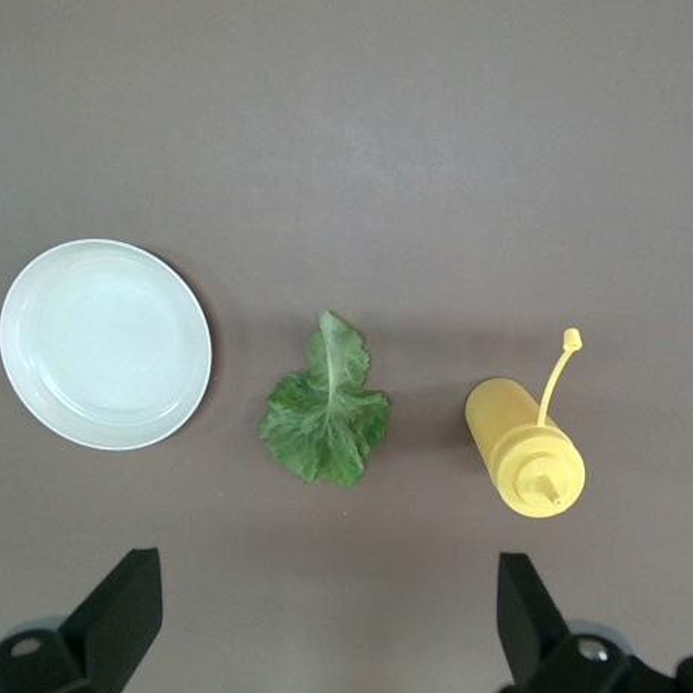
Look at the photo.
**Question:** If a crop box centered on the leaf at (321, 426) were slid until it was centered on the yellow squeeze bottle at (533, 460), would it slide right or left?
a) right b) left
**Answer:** a) right

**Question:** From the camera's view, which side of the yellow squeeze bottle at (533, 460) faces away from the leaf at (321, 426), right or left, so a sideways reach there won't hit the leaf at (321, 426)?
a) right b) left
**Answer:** a) right

